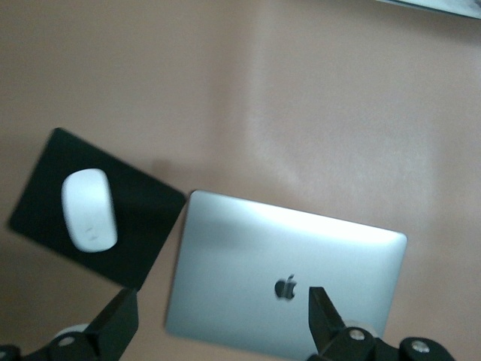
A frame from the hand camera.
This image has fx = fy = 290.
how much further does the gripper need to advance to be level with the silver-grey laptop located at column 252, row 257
23 centimetres.
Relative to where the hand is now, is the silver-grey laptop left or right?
Right.
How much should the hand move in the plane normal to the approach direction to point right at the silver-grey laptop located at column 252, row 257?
Right: 2 centimetres, down: 6 centimetres.
